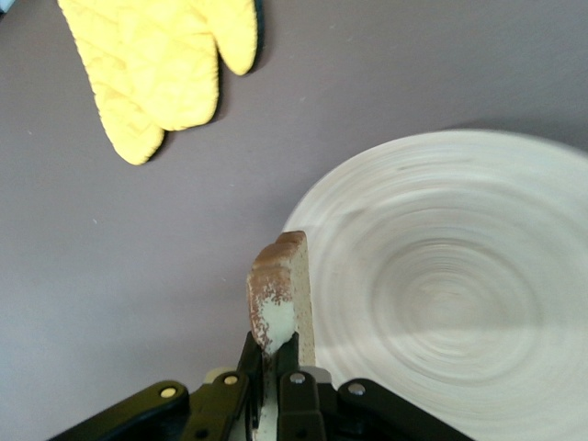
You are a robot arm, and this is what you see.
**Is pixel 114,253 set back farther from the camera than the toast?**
yep

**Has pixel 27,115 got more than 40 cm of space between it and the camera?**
yep

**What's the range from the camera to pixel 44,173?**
55.7 cm

